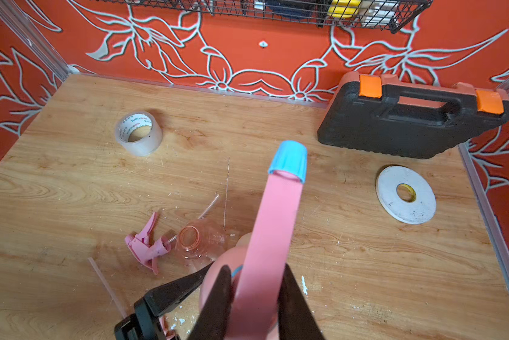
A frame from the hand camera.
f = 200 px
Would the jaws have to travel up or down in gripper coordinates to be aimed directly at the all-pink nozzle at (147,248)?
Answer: For pointing at the all-pink nozzle at (147,248), the required vertical shift in the gripper's frame is down.
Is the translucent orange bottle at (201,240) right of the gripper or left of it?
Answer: My answer: left.
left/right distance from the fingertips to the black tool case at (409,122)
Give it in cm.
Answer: Estimate: 27.9cm right.
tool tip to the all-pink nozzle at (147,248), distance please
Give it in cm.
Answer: Around 37.7cm, I'd say.
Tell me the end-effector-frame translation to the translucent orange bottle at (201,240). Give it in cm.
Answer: It's 8.3cm left, 15.0cm down and 16.0cm forward in the gripper's frame.
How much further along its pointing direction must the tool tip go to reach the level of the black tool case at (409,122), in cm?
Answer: The black tool case at (409,122): 30.2cm.
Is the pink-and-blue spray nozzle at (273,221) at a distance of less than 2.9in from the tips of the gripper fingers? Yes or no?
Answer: Yes.
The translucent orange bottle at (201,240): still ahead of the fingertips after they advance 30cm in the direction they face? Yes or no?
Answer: No.
